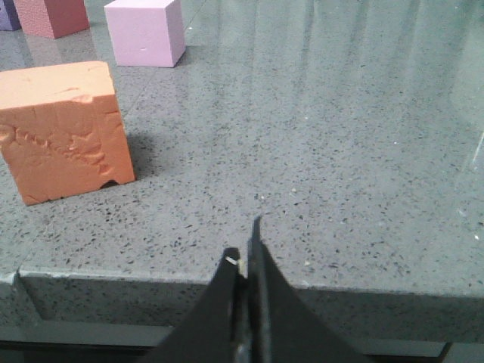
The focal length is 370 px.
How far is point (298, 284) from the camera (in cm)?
17.0
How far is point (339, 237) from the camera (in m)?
0.192
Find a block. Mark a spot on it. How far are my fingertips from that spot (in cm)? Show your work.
Where the fingertips would meet: at (249, 274), depth ~ 11.7 cm
Block: at (64, 144), depth ~ 20.5 cm
Forward = object depth - fingertip depth = 20.5 - 11.7 = 8.8 cm
Right of the fingertips ~ -9.9 cm
Down from the fingertips ~ -4.8 cm
Distance = sqrt(forward**2 + right**2 + down**2) = sqrt(8.8**2 + (-9.9)**2 + (-4.8)**2) = 14.1 cm
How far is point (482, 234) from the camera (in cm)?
19.3
